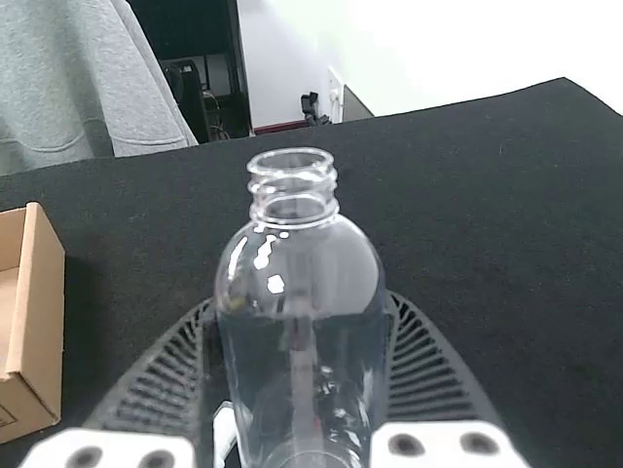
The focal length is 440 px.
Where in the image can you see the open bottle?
(293, 264)

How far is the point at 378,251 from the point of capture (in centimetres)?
31.9

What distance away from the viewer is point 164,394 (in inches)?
3.56

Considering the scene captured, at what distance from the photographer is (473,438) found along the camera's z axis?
7.6 cm

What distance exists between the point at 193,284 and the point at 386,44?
0.723m

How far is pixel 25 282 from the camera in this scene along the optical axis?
25.0cm

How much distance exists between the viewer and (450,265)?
0.304m

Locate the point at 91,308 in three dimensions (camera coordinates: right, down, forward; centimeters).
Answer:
(-14.5, 5.3, 30.0)

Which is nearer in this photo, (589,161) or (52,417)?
(52,417)

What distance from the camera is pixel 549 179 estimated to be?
364 millimetres

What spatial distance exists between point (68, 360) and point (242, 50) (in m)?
1.110

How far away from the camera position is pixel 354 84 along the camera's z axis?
103.0 centimetres

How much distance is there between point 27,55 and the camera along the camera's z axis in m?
0.557

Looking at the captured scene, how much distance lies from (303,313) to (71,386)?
21.8 cm

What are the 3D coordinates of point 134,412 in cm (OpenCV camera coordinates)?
(-3.3, 3.5, 8.5)

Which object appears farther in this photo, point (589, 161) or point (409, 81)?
point (409, 81)

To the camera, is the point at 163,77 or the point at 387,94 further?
the point at 387,94

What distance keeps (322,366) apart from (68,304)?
260mm

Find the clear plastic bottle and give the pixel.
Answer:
[297,332]
